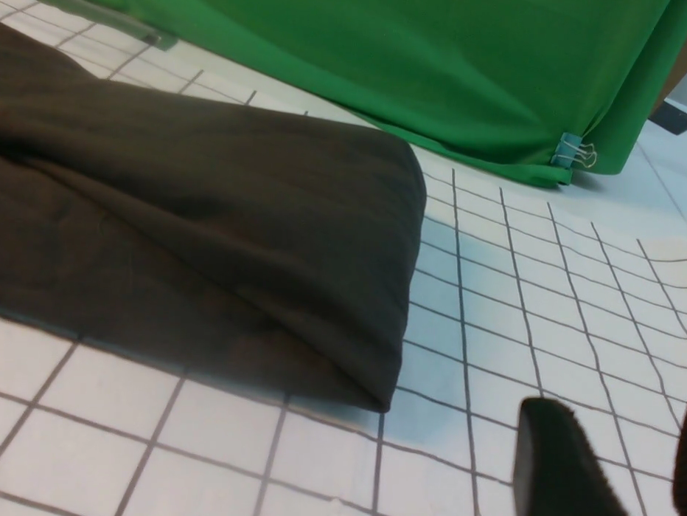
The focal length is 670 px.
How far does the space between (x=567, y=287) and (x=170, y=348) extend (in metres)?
0.30

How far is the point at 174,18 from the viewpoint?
2.052 feet

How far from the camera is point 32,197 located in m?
0.31

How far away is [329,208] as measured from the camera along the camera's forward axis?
34.6cm

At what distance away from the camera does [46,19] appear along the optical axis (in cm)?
56.6

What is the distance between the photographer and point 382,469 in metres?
0.30

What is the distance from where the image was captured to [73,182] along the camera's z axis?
0.32 m

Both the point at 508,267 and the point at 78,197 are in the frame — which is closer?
the point at 78,197

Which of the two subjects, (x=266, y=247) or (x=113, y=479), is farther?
(x=266, y=247)

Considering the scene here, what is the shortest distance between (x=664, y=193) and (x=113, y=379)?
2.091 ft

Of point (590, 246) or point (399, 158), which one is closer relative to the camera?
point (399, 158)

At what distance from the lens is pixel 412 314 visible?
15.59 inches

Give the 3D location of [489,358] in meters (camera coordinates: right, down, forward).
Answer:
(0.085, 0.059, 0.385)

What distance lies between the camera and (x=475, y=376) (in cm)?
36.7

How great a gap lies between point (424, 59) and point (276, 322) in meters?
0.39

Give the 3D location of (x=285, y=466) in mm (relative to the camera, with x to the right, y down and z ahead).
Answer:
(-24, 88, 282)

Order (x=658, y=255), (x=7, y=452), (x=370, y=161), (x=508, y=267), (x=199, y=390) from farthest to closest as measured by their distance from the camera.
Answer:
1. (x=658, y=255)
2. (x=508, y=267)
3. (x=370, y=161)
4. (x=199, y=390)
5. (x=7, y=452)

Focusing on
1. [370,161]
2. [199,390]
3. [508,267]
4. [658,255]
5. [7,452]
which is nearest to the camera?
[7,452]

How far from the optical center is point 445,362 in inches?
14.53

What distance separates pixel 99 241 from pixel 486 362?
0.22 meters

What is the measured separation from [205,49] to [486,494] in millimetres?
486

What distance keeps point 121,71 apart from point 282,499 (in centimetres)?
38.5

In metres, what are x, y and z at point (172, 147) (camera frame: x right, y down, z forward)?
(-0.090, -0.058, 0.361)
